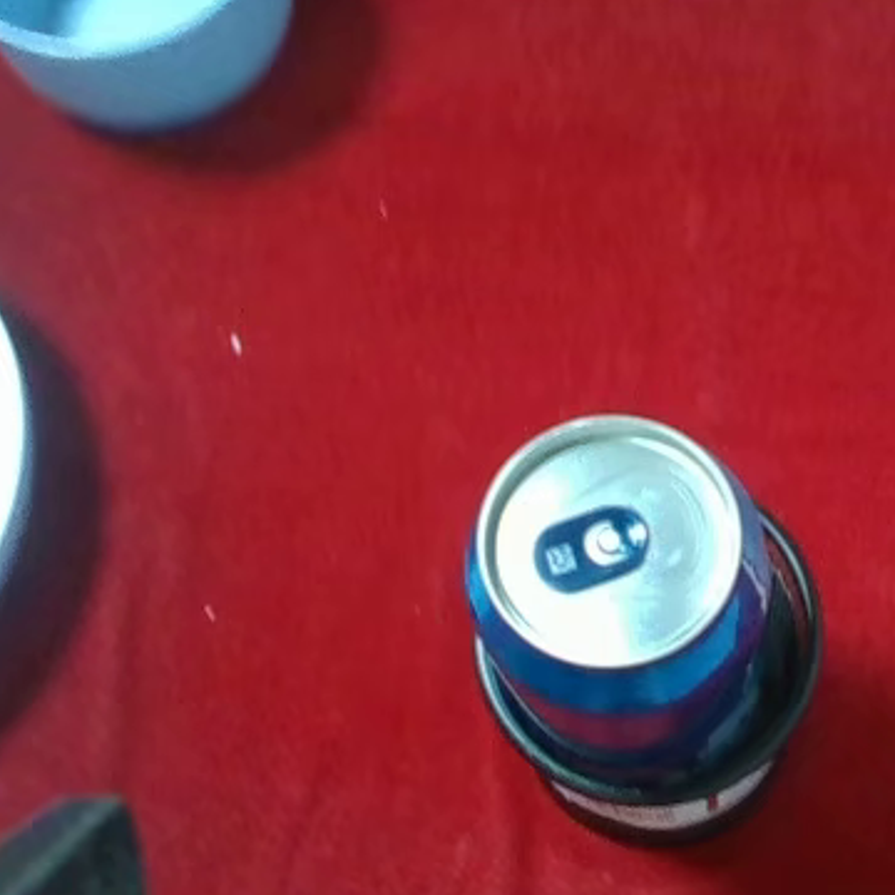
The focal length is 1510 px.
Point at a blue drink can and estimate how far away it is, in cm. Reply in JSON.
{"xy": [615, 568], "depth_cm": 30.3}
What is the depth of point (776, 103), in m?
0.54
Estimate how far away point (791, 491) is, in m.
0.49
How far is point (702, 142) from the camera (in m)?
0.54
